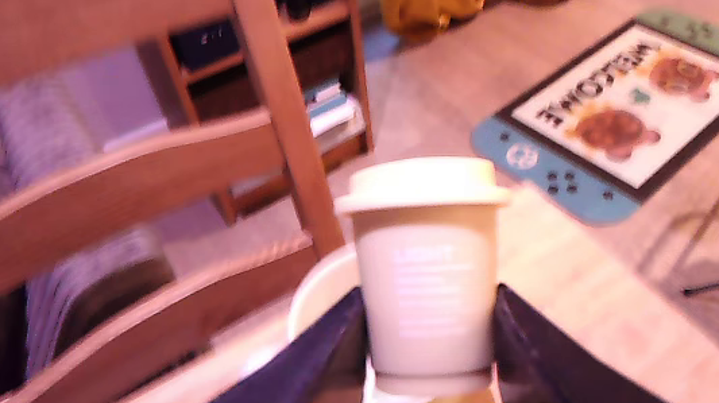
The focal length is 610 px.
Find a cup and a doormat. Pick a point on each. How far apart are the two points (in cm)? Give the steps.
Cup: pixel (421, 212), depth: about 10.8 cm
Doormat: pixel (607, 127), depth: about 155.3 cm
Offset in the image plane: about 52.9 cm
Depth offset = 155.3 - 10.8 = 144.5 cm
Total distance = sqrt(offset in the image plane^2 + depth offset^2) = sqrt(52.9^2 + 144.5^2) = 153.9 cm
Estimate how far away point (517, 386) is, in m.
0.101
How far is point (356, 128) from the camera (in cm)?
146.1
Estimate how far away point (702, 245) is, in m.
1.277
